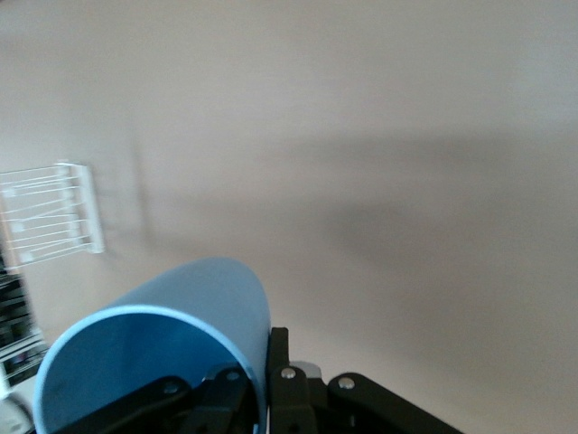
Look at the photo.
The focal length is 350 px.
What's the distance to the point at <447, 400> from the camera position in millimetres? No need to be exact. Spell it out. Four hundred forty millimetres.
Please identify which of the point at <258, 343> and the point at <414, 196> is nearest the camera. The point at <258, 343>.
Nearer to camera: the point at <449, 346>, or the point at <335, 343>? The point at <449, 346>.
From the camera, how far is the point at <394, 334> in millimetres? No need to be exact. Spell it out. Four hundred sixty-four millimetres.
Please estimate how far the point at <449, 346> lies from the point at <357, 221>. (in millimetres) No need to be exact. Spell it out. One hundred ninety millimetres.
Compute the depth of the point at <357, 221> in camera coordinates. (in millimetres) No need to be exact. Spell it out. Four hundred fifty-nine millimetres.
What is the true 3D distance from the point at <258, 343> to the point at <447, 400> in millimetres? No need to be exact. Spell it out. Four hundred fifteen millimetres.
